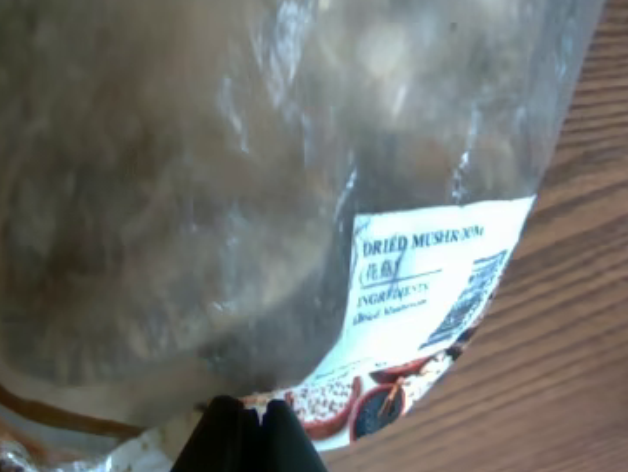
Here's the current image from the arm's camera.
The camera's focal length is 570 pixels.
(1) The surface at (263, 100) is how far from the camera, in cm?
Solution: 11.0
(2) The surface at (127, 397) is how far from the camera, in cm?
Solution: 11.5
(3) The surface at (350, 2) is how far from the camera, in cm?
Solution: 10.9
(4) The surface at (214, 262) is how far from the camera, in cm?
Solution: 11.7
